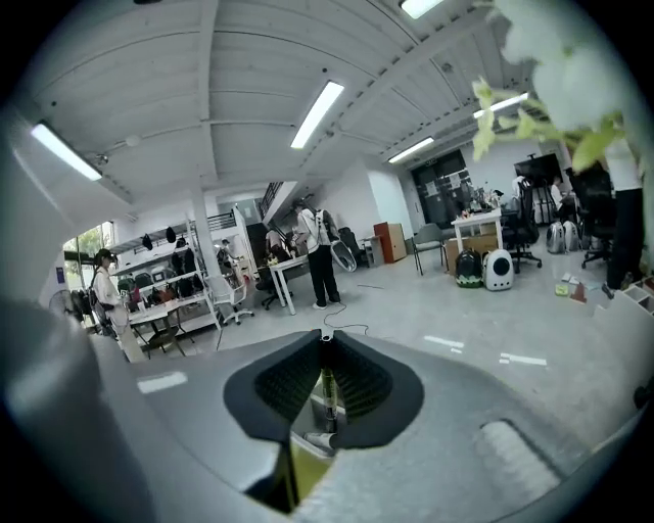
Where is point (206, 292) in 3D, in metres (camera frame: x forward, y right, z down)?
(2.044, -1.896, 0.547)

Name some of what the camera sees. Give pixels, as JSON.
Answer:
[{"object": "pen", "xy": [328, 393]}]

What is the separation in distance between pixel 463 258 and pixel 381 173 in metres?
3.223

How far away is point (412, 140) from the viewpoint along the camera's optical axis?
2.837 m

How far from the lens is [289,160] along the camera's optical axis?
2.973 meters

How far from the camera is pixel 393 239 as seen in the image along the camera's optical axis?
339.7cm

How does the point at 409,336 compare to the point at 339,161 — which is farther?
the point at 339,161

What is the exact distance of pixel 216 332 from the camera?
6.445ft

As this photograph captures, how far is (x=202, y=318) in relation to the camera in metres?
2.168

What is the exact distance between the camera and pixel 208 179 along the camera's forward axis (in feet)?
7.907

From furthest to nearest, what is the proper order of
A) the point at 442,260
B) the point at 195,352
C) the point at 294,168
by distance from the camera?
the point at 294,168 > the point at 442,260 > the point at 195,352

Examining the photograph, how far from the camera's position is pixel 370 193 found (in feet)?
11.482

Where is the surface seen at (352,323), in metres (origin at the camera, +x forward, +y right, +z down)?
(1.557, 0.261, 0.695)

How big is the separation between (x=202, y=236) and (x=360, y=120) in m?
3.546

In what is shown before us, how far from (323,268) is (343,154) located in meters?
2.896

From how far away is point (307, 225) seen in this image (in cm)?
192.4

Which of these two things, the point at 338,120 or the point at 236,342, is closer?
the point at 236,342

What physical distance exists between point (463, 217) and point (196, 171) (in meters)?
4.366
